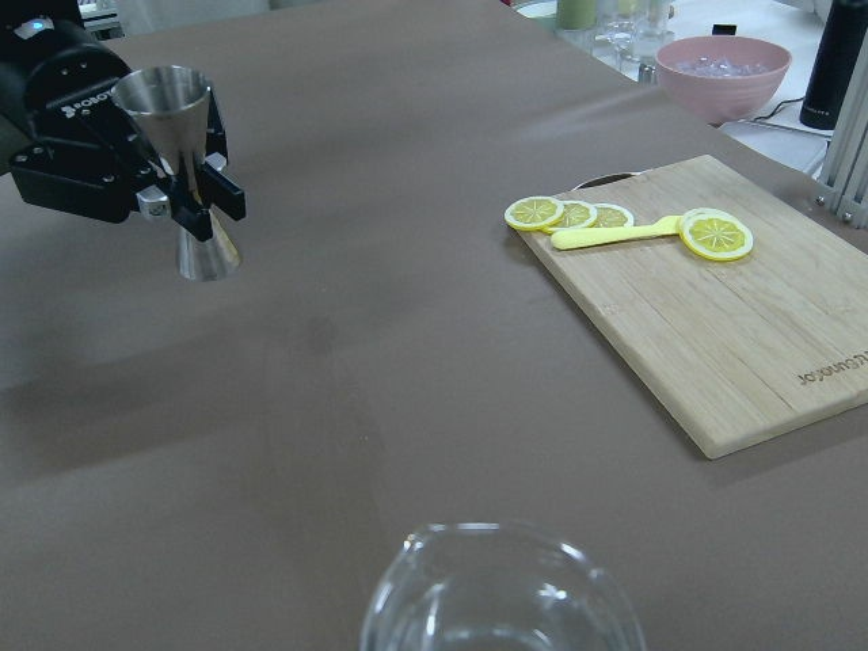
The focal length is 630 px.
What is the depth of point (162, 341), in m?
0.551
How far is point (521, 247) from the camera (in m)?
0.610
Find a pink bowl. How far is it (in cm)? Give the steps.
Pixel: (722, 101)
Edges: (658, 80), (781, 80)
Apparent size = 781 − 658 = 123 px
Actual size ≈ 17.4 cm
Depth = focal length × actual size / apparent size = 630 × 17.4 / 123 = 89.1 cm
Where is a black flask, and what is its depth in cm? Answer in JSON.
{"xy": [827, 77], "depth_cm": 91.3}
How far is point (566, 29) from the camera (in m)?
1.169
